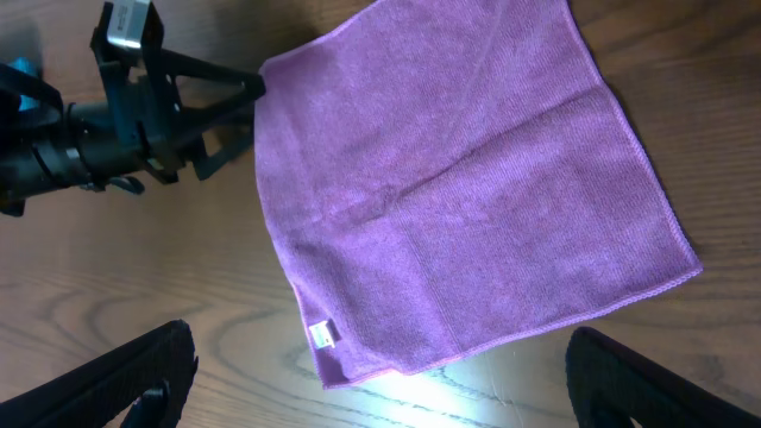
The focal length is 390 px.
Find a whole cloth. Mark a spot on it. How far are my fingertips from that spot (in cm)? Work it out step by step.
Where the fingertips would meet: pixel (376, 353), depth ≈ 9.5 cm
Whole cloth: pixel (463, 189), depth ≈ 29.0 cm
Forward = object depth - fingertip depth = 29.0 - 9.5 = 19.5 cm
Right of the fingertips ≈ 6.5 cm
Down from the fingertips ≈ -5.2 cm
Straight-line distance = √(forward² + right² + down²) = √(19.5² + 6.5² + (-5.2)²) = 21.2 cm
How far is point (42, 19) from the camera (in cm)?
51.2
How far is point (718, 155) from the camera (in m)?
0.229
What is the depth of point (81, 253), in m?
0.482
